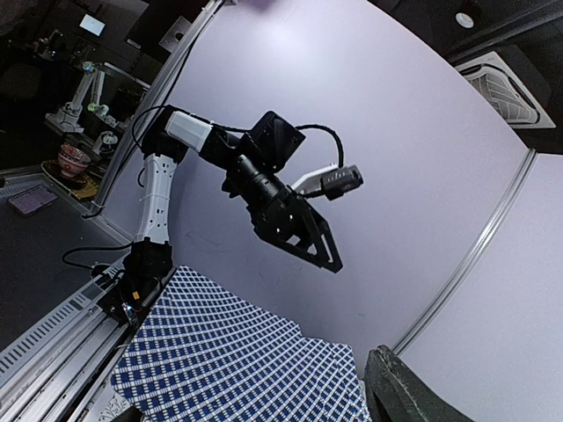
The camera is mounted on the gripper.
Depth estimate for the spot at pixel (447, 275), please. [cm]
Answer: 82.5
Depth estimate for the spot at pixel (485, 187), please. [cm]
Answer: 77.0
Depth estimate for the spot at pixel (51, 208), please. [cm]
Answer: 63.5
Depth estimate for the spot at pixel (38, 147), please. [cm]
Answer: 211.8
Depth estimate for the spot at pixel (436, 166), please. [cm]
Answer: 75.9
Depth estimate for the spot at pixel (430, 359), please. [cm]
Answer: 72.7
